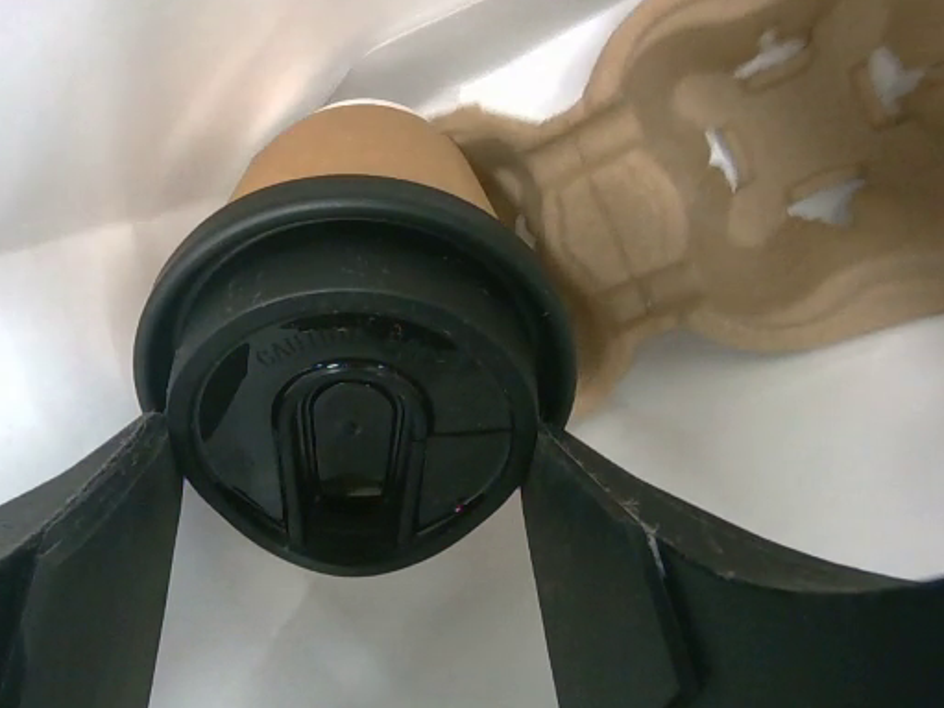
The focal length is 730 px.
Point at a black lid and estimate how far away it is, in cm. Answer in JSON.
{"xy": [353, 352], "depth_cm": 12.9}
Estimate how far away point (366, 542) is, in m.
0.15
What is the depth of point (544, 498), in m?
0.13
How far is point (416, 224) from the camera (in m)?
0.13
